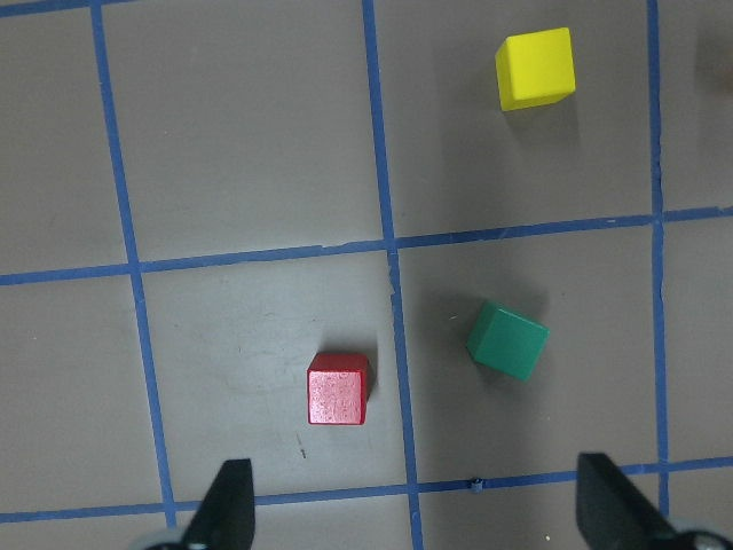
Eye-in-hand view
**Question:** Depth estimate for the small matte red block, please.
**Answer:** roughly 0.450 m

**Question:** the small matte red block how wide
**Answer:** roughly 0.050 m

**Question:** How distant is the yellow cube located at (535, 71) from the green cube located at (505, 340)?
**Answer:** roughly 0.217 m

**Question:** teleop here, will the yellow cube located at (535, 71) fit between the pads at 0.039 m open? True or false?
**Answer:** false

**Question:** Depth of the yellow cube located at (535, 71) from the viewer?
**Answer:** roughly 0.417 m

